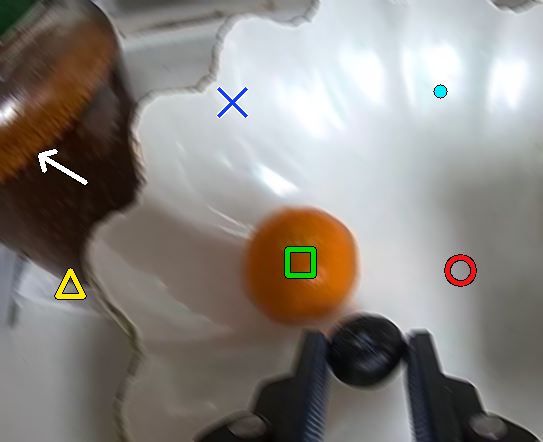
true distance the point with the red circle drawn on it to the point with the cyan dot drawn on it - 103 millimetres
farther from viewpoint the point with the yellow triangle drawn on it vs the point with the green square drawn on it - the point with the yellow triangle drawn on it
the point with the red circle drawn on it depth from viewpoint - 179 millimetres
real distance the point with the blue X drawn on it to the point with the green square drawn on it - 82 millimetres
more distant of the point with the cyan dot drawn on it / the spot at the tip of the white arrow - the point with the cyan dot drawn on it
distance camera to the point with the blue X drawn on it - 193 millimetres
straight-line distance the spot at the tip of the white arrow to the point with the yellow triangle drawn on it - 103 millimetres
